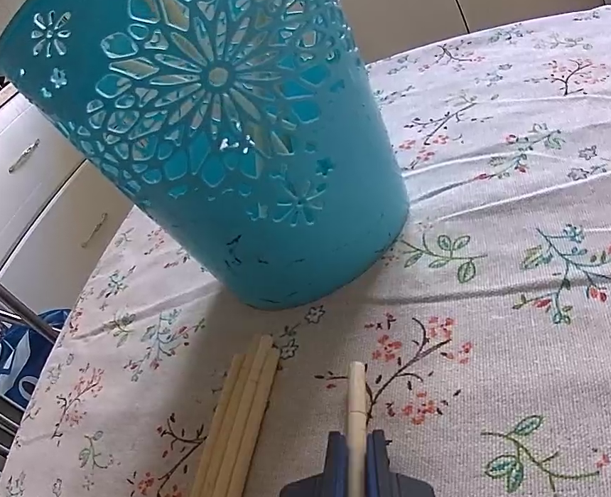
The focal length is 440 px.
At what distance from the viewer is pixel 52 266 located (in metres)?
1.131

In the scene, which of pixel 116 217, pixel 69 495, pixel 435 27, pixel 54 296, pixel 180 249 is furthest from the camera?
pixel 116 217

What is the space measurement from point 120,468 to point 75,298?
1174mm

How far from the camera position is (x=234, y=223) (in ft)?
0.523

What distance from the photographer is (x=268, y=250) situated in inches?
6.61

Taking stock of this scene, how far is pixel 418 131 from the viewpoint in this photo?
9.84 inches

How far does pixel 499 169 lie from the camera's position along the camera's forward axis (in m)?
0.189

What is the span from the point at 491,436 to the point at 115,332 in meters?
0.239

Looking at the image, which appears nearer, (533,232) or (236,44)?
(236,44)

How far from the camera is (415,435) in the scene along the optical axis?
0.118 meters

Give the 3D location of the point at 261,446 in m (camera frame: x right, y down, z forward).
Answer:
(-0.017, 0.069, 0.144)

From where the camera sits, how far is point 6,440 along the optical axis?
0.482 metres

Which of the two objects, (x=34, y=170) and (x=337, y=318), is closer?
(x=337, y=318)

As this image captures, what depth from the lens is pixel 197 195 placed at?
0.493 ft

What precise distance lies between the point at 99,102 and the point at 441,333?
0.137 meters

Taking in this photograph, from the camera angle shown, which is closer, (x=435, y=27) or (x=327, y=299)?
(x=327, y=299)

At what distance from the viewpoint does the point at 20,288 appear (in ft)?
3.358

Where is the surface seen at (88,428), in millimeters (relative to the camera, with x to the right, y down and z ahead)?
(-125, 92, 208)

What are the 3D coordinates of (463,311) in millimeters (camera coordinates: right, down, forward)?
(55, 21, 143)

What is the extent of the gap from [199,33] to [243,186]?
0.056 metres

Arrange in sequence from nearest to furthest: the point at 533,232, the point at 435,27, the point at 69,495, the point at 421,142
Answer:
the point at 533,232 → the point at 69,495 → the point at 421,142 → the point at 435,27

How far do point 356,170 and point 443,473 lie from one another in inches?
4.37

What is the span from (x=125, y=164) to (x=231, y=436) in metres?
0.106
